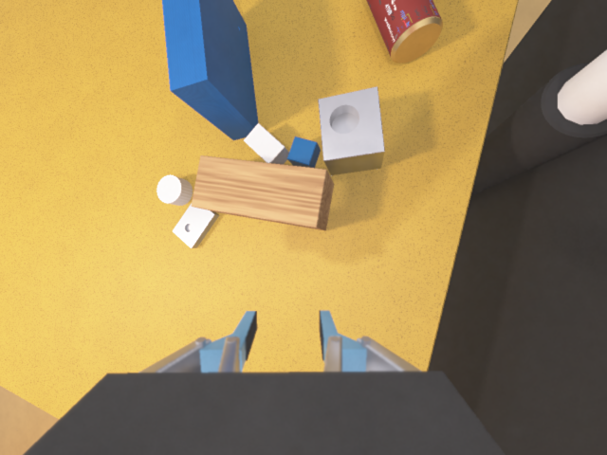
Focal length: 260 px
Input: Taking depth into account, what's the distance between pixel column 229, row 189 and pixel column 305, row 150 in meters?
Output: 0.118
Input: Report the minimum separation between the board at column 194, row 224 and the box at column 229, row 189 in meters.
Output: 0.005
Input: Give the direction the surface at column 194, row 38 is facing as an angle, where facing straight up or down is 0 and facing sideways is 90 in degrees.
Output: 0
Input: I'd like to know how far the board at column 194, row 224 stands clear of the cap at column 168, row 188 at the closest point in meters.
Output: 0.015
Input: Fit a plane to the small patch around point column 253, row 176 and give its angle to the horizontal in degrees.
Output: 0
